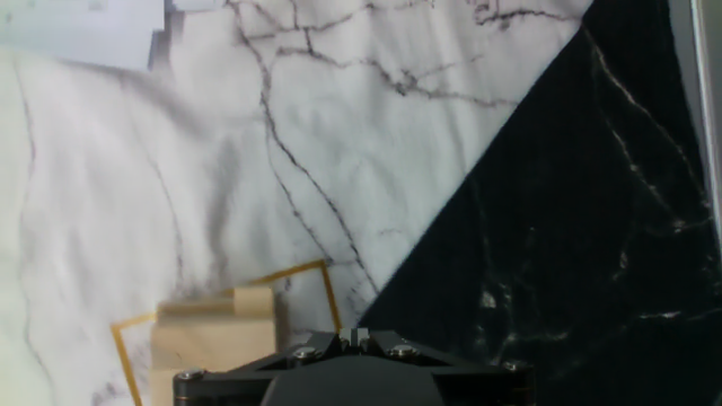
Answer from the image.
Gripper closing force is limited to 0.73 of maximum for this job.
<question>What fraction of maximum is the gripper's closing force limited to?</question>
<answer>The closing force is limited to 0.73 of maximum.</answer>
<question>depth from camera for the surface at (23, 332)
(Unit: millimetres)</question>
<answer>387 millimetres</answer>
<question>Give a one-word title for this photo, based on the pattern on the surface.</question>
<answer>Marble</answer>
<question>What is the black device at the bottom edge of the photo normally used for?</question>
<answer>Gripping and picking up objects</answer>
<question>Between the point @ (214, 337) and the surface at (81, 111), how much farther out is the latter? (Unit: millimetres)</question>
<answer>71 millimetres</answer>
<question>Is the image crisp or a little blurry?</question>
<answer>The image is a little blurry, with soft detail across much of the scene.</answer>
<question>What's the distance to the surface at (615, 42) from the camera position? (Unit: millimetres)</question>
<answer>417 millimetres</answer>
